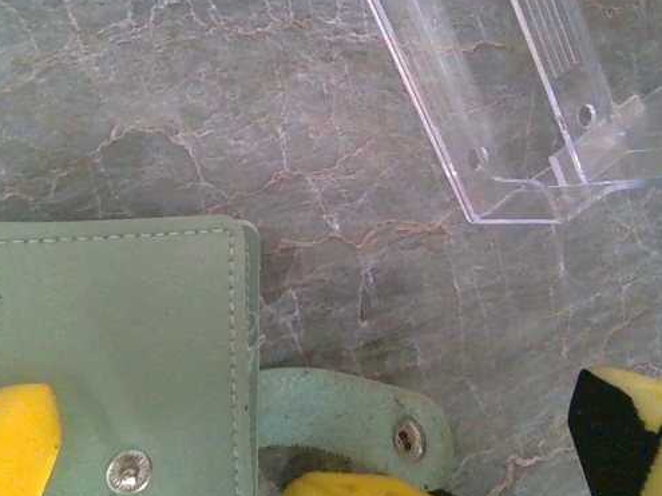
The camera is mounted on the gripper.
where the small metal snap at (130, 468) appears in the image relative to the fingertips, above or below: Below.
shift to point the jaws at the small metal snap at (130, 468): 1.5 inches left, 1.0 inches down.
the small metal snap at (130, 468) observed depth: 4.3 inches.
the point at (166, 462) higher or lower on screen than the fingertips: Lower.
